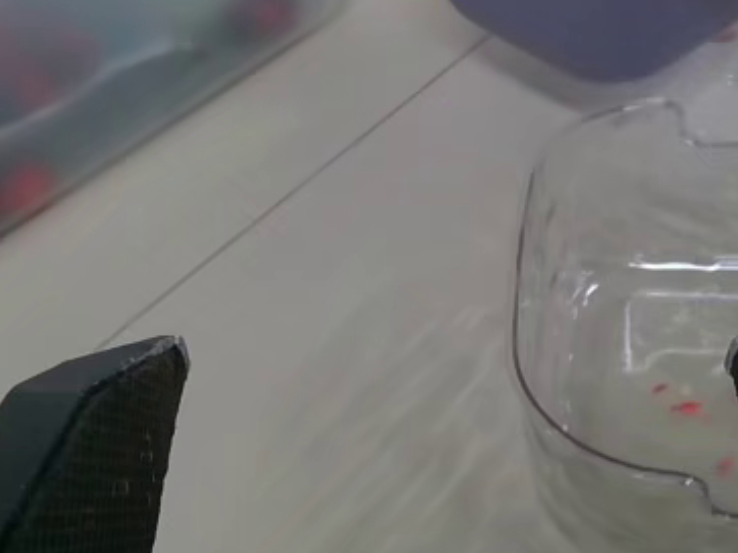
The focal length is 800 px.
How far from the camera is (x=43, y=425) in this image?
0.228 ft

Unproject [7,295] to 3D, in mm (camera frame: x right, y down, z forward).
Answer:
(-172, 9, 383)

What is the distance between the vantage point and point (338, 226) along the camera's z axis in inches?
14.69

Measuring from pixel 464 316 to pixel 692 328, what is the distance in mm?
85

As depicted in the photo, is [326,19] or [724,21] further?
[326,19]

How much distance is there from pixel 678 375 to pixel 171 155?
11.31 inches

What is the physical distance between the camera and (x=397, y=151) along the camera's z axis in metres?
0.404

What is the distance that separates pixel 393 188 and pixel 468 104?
0.072 metres

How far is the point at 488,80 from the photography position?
17.09 inches

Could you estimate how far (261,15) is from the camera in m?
0.471

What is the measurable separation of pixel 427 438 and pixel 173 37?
0.273 meters

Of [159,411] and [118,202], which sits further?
[118,202]

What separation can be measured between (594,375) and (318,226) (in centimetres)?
15.0

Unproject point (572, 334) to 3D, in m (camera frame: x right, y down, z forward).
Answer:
(0.077, 0.022, 0.299)

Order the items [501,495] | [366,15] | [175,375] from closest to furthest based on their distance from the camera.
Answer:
[175,375] → [501,495] → [366,15]

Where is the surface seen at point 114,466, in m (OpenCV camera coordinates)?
(-0.024, 0.018, 0.076)

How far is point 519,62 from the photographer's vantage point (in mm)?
441

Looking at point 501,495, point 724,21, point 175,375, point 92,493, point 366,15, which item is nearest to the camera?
point 92,493

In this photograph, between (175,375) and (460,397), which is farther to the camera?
(460,397)

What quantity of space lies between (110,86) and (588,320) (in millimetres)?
275

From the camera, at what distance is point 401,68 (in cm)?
45.8

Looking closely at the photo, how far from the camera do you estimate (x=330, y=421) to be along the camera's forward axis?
29.5 cm

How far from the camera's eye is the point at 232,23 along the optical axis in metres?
0.460
